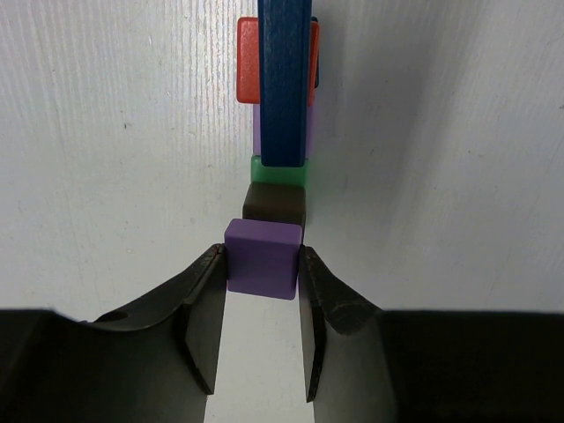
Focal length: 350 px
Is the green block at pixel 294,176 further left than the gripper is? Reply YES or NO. NO
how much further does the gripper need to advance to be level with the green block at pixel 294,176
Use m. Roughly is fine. approx. 0.05 meters
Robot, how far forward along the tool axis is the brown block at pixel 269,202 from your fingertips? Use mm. approx. 24 millimeters
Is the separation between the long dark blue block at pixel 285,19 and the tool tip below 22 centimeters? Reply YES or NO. YES
